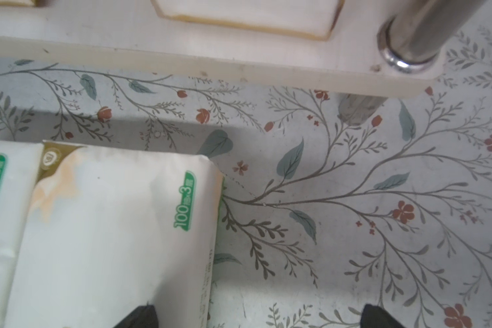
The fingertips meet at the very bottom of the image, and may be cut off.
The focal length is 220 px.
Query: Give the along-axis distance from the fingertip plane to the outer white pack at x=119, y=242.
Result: About 2.2 centimetres, forward only.
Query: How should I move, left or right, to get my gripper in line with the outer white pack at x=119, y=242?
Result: Pretty sure it's left.
